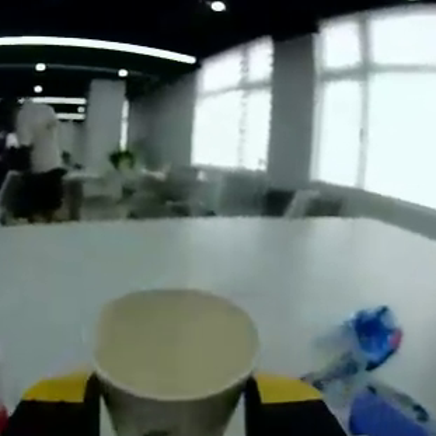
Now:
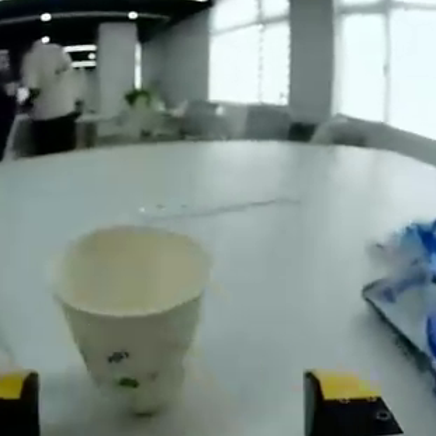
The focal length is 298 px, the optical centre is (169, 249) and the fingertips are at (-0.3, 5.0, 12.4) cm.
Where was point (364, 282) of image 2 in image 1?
[304, 372]
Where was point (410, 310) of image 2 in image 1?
[336, 398]
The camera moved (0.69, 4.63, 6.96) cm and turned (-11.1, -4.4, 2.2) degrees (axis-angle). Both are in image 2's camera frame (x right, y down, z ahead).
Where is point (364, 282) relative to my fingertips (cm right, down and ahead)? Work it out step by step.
Same point in image 1: (304, 372)
Lens distortion: too large to triangulate
Depth ≈ 23.8 cm
Right of the camera ≈ 18.6 cm
Down from the camera ≈ 3.2 cm
From the fingertips = (right, down, depth) − fingertips = (18.6, 3.2, 23.8) − (-0.3, 5.0, 12.4) = (18.9, -1.8, 11.4) cm
Between the fingers? no
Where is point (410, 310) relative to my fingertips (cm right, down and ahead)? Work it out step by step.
Same point in image 1: (336, 398)
Lens distortion: too large to triangulate
Depth ≈ 18.1 cm
Right of the camera ≈ 19.7 cm
Down from the camera ≈ 5.0 cm
From the fingertips = (right, down, depth) − fingertips = (19.7, 5.0, 18.1) − (-0.3, 5.0, 12.4) = (20.0, 0.0, 5.7) cm
Between the fingers? no
